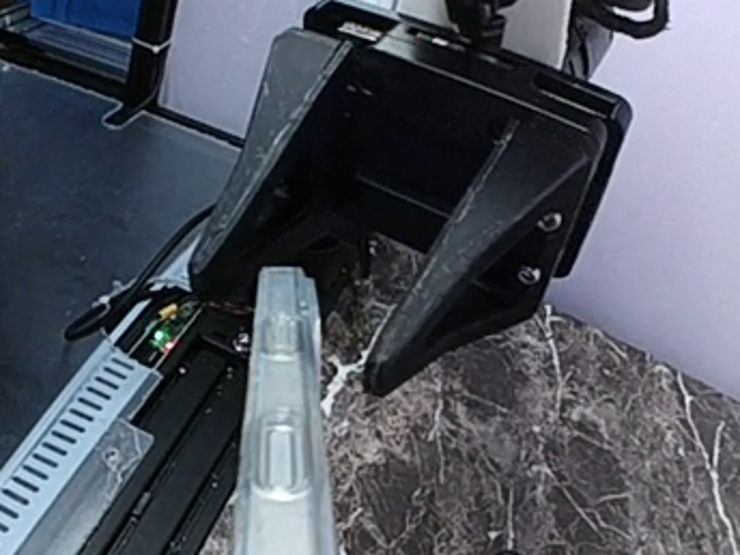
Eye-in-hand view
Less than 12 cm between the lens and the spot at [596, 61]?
no
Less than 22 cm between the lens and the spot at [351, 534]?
no
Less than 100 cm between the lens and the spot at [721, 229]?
yes
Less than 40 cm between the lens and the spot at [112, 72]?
no
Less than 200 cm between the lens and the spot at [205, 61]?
yes
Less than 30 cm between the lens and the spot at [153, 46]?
no
